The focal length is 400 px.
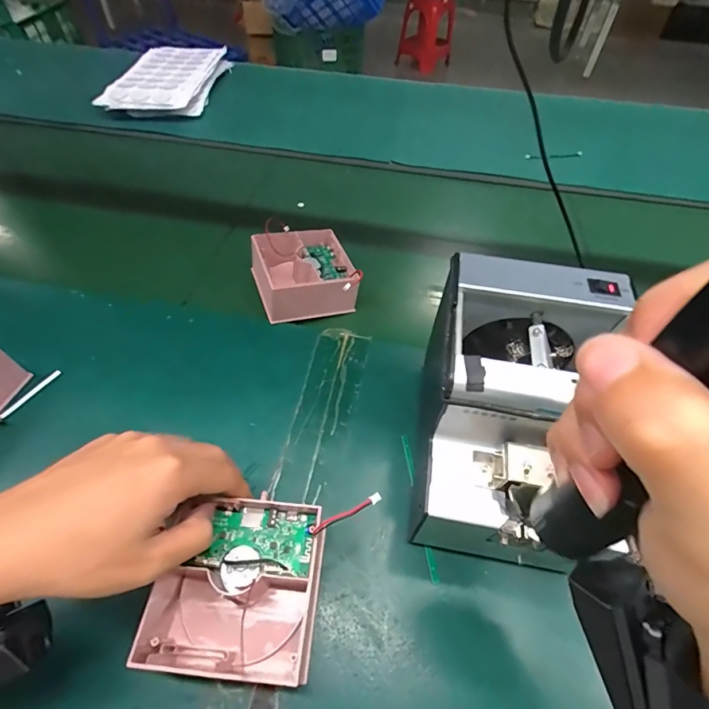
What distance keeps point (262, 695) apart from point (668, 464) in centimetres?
29.5

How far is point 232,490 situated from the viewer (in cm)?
28.0

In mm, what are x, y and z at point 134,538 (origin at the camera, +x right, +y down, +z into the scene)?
(-121, 101, 221)

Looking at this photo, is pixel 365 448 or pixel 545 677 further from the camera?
pixel 365 448

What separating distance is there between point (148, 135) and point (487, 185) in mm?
631

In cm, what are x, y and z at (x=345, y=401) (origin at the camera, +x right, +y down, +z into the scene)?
(-0.9, 4.6, 39.4)

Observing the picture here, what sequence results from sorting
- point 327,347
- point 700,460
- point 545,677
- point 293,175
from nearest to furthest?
point 700,460 < point 545,677 < point 327,347 < point 293,175

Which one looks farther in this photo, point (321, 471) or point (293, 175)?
point (293, 175)

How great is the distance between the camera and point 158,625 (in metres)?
0.275

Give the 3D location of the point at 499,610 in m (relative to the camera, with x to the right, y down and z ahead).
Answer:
(0.105, 0.184, 0.291)

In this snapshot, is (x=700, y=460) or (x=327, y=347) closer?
(x=700, y=460)

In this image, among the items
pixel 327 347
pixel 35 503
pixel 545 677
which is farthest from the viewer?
pixel 327 347

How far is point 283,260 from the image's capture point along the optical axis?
507mm

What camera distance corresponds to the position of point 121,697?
0.268 m

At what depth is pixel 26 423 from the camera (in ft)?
1.246

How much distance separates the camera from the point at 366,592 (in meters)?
0.301

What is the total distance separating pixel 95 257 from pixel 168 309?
1.132 ft

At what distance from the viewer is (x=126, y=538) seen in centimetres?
22.0

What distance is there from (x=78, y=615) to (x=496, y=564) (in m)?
0.307

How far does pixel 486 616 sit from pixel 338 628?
0.106 meters

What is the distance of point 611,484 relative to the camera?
0.133 m

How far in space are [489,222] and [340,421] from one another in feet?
1.799

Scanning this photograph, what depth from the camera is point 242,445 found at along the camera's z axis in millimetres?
447
